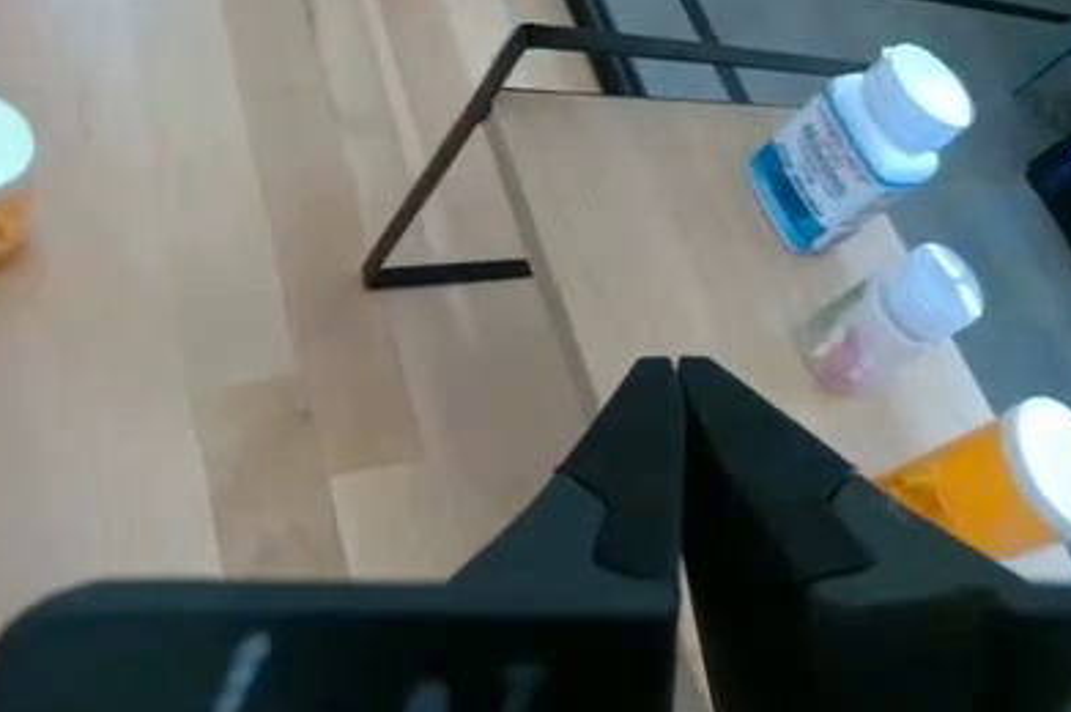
Prompt: How long is the small white bottle at 916,305 in reality?
Response: 7 cm

